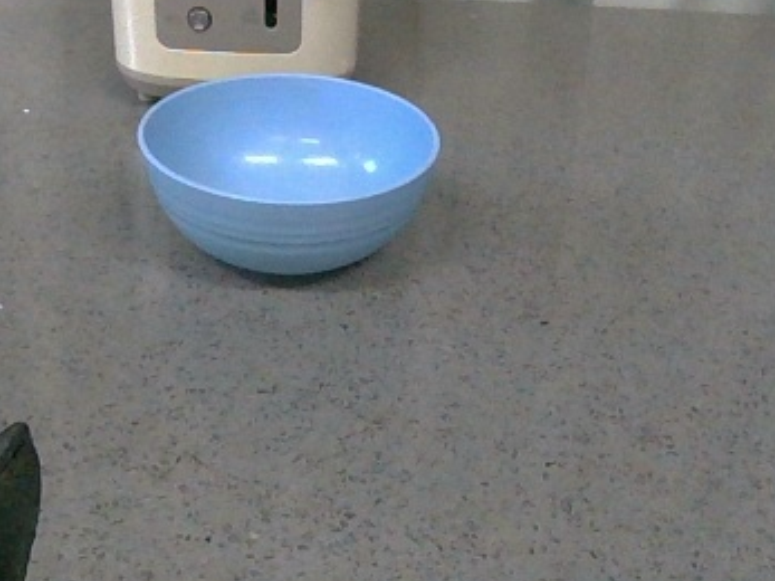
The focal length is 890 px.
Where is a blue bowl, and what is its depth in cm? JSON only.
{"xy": [286, 173], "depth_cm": 46.0}
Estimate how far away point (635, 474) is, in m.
0.305
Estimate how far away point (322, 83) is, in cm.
45.5
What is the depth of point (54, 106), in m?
0.561
